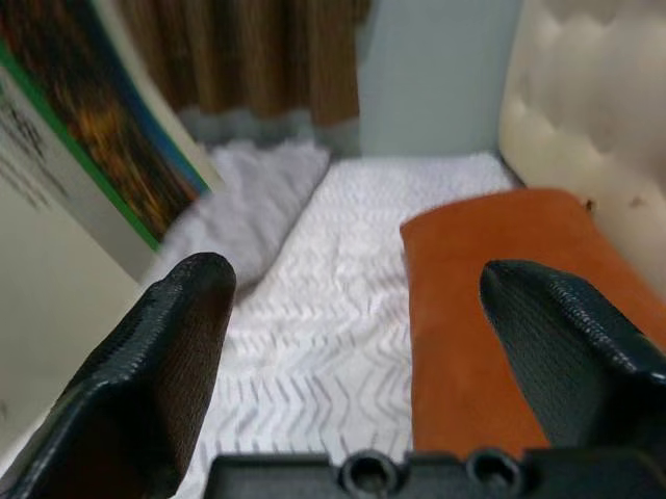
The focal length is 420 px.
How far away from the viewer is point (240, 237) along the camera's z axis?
2.232 feet

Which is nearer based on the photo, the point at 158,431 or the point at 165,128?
the point at 158,431

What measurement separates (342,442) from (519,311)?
330 mm

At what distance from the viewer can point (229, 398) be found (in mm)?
421

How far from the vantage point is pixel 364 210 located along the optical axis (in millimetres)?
797

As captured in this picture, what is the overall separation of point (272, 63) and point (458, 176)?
1.547ft

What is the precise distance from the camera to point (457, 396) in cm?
32.1

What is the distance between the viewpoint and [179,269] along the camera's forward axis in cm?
8.7

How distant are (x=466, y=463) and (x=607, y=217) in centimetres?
54.9

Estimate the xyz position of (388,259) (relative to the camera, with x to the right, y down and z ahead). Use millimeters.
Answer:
(84, 20, 639)

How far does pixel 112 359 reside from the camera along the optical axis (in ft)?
0.202

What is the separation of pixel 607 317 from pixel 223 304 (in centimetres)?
7.5

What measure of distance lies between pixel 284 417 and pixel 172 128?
0.279m

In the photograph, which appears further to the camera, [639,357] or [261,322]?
[261,322]

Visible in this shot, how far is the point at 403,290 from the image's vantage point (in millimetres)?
566

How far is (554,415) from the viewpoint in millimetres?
76

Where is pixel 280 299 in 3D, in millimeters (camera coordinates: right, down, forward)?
(-70, 72, 567)

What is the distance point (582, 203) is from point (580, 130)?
116mm

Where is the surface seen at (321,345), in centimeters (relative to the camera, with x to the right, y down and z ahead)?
(-1.3, 11.3, 48.2)

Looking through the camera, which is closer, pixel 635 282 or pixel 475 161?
pixel 635 282

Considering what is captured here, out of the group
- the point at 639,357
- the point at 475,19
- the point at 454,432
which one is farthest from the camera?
the point at 475,19

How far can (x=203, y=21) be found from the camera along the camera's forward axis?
0.889 m

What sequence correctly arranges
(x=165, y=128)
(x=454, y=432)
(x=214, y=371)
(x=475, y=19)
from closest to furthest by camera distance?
(x=214, y=371) → (x=454, y=432) → (x=165, y=128) → (x=475, y=19)
